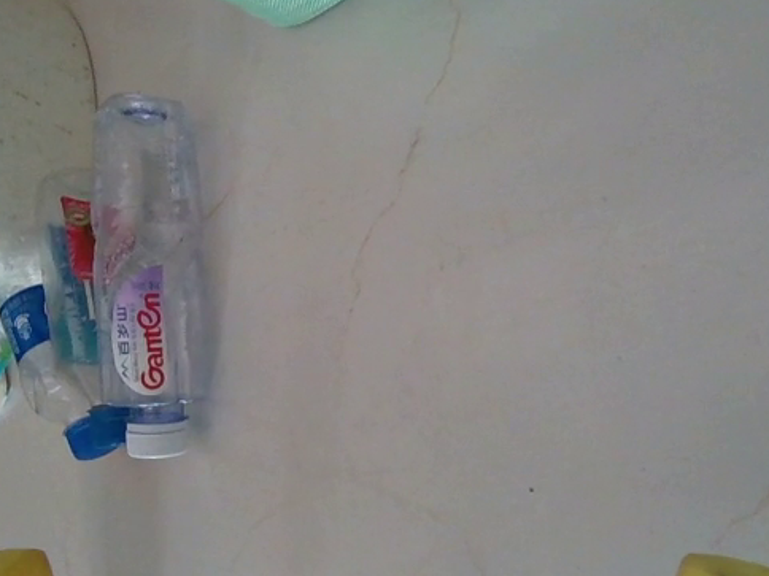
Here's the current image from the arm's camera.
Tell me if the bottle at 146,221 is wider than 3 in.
No
